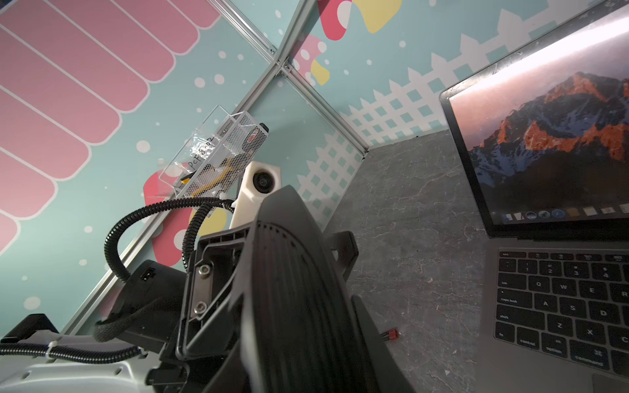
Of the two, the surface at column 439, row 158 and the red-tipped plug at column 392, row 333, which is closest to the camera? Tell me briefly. The red-tipped plug at column 392, row 333, by the look of it.
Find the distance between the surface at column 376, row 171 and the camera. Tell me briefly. The camera is 26.6 in from the surface at column 376, row 171.
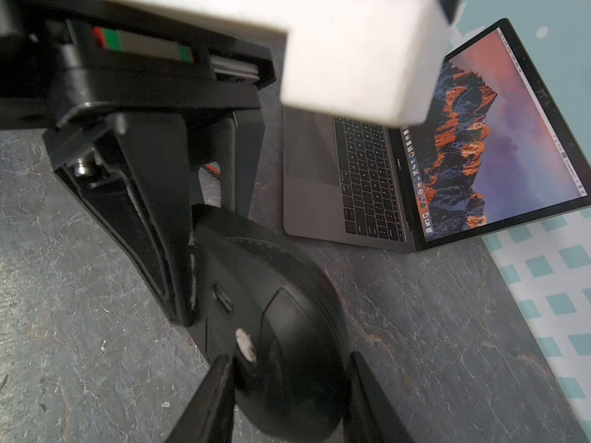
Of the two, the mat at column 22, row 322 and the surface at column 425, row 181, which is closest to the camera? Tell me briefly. The mat at column 22, row 322, by the look of it.
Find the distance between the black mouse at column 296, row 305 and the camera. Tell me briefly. The camera is 3.2 in from the black mouse at column 296, row 305.
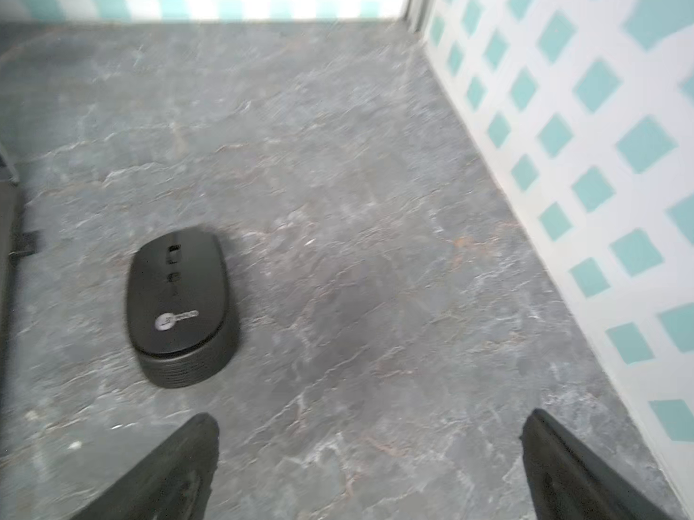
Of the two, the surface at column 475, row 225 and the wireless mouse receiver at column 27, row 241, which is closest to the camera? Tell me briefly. The wireless mouse receiver at column 27, row 241, by the look of it.
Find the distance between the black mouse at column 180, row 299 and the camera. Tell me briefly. The camera is 7.9 in from the black mouse at column 180, row 299.
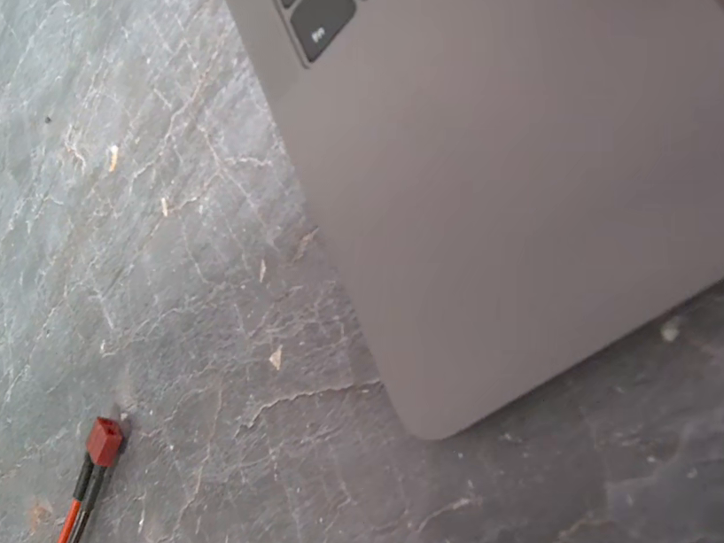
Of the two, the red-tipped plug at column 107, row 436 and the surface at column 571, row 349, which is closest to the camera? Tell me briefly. The surface at column 571, row 349, by the look of it.
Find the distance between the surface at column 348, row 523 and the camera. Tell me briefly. The camera is 5.5 in from the surface at column 348, row 523.
